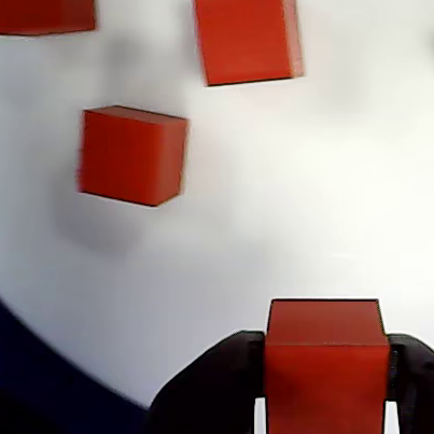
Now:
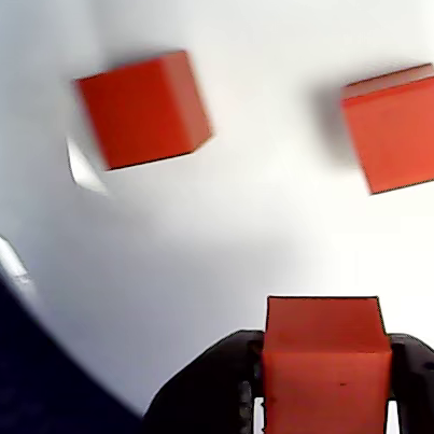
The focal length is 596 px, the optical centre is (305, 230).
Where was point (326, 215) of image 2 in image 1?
[193, 143]
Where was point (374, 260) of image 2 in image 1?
[228, 190]
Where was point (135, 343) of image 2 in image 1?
[21, 241]
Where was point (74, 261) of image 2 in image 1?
out of view
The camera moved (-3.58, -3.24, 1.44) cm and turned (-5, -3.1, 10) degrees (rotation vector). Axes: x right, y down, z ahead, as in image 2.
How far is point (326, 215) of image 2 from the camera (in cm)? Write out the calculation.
Same point in image 1: (193, 143)
Lens distortion: small
With the camera's turn undone = (193, 143) rotated by (5, 3.1, -10) degrees = (207, 109)
Parallax in x = 207 − 326 = -119 px
Pixels from centre = 207 − 305 = -98 px
Depth = (focal length × move right − pixels from centre × move ahead) ÷ parallax = (596 × (-3.58) − (-98) × 1.44) ÷ (-119) = (-2133.68 − (-141.12)) ÷ (-119) = -1992.56 ÷ (-119) = 16.7 cm
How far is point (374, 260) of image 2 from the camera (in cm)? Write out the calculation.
Same point in image 1: (228, 190)
Lens distortion: small
With the camera's turn undone = (228, 190) rotated by (5, 3.1, -10) degrees = (250, 149)
Parallax in x = 250 − 374 = -124 px
Pixels from centre = 250 − 305 = -55 px
Depth = (focal length × move right − pixels from centre × move ahead) ÷ parallax = (596 × (-3.58) − (-55) × 1.44) ÷ (-124) = (-2133.68 − (-79.2)) ÷ (-124) = -2054.48 ÷ (-124) = 16.6 cm
